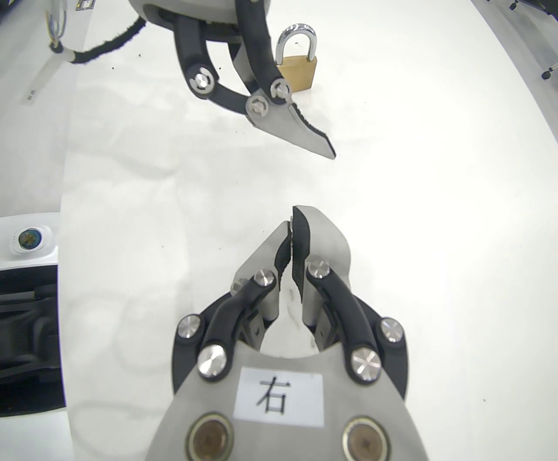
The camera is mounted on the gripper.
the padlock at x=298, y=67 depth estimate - 19cm.
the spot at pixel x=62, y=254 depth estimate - 16cm.
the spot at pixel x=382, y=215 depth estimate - 19cm.
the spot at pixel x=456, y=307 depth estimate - 18cm.
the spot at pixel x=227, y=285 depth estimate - 17cm.
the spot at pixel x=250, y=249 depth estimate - 17cm.
